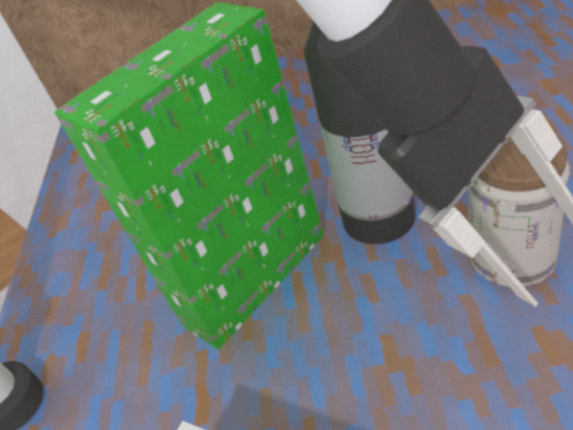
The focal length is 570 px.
Could you work out the distance between the box seen at <203, 166> and the spot at <415, 420> (m)? Answer: 0.290 metres
What's farther from the viewpoint: the box seen at <203, 166> or the spot at <71, 28>? Answer: The spot at <71, 28>
Is the spot at <407, 272> set back farther from the camera than the jar seen at <517, 216>? Reply YES or NO. Answer: YES
From this vantage point, how far off is the spot at <243, 252> (m)? Answer: 0.583 metres
Under 0.67 metres from the camera, the spot at <197, 241>? Reply YES or NO. Answer: YES
Which is farther from the spot the photo was taken from, the spot at <551, 212> or the spot at <512, 12>? Answer: The spot at <512, 12>
i need the depth for the spot at <415, 420>
Measure in m. Answer: 0.505 metres
